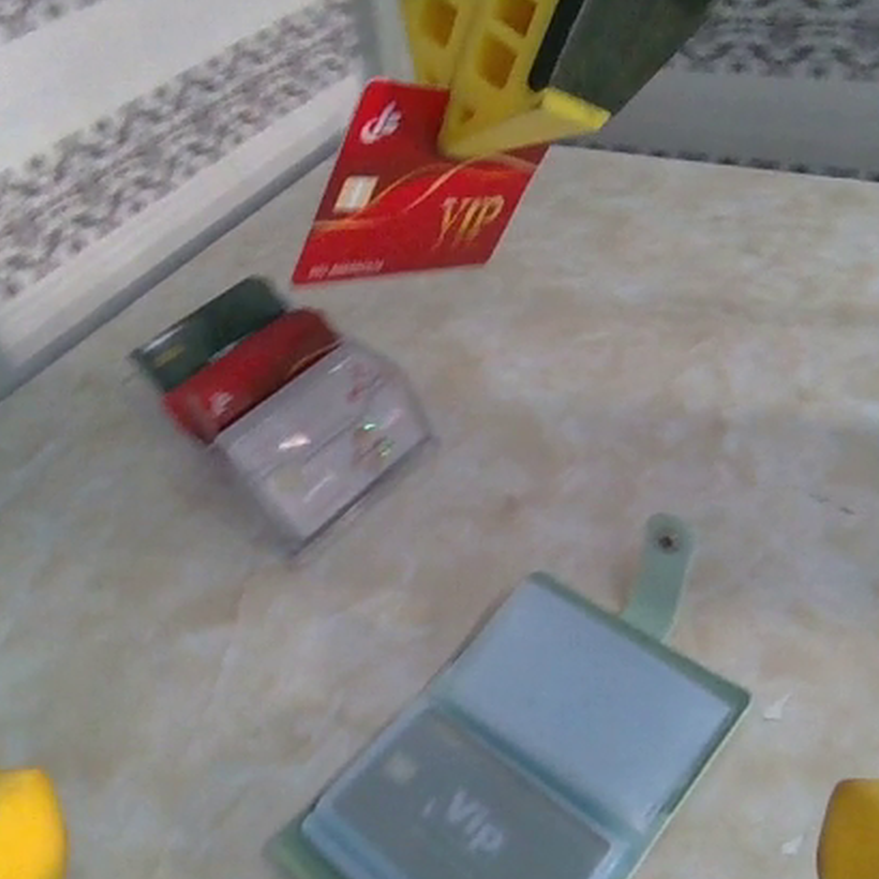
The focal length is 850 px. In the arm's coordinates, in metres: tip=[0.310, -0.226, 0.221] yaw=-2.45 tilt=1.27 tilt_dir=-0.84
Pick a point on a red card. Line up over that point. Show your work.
Red card: pixel (416, 204)
Where the gripper would land: below the picture
Error right in the picture ≈ -0.008 m
Error up in the picture ≈ 0.171 m
Picture right, in the arm's axes = (cos(yaw), sin(yaw)) = (cos(-2.45), sin(-2.45)) = (-0.770, -0.638)
Picture up, in the arm's axes = (-sin(yaw), cos(yaw)) = (0.638, -0.770)
Move = error right * picture right + error up * picture up = -0.008 * (-0.770, -0.638) + 0.171 * (0.638, -0.770) = (0.115, -0.127) m
Target = tip + move = (0.310, -0.226) + (0.115, -0.127) = (0.425, -0.353) m
Distance to move = sqrt(0.115^2 + (-0.127)^2) = 0.171 m
Lined up before moving (within 0.02 m)? 0.171 >= 0.02, so no
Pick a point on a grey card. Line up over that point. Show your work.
Grey card: pixel (459, 826)
Where the gripper would land: below the picture
Error right in the picture ≈ -0.018 m
Error up in the picture ≈ 0.093 m
Picture right, in the arm's axes = (cos(yaw), sin(yaw)) = (cos(-2.45), sin(-2.45)) = (-0.770, -0.638)
Picture up, in the arm's axes = (-sin(yaw), cos(yaw)) = (0.638, -0.770)
Move = error right * picture right + error up * picture up = -0.018 * (-0.770, -0.638) + 0.093 * (0.638, -0.770) = (0.073, -0.060) m
Target = tip + move = (0.310, -0.226) + (0.073, -0.060) = (0.383, -0.286) m
Distance to move = sqrt(0.073^2 + (-0.060)^2) = 0.094 m
Lined up before moving (within 0.02 m)? 0.094 >= 0.02, so no
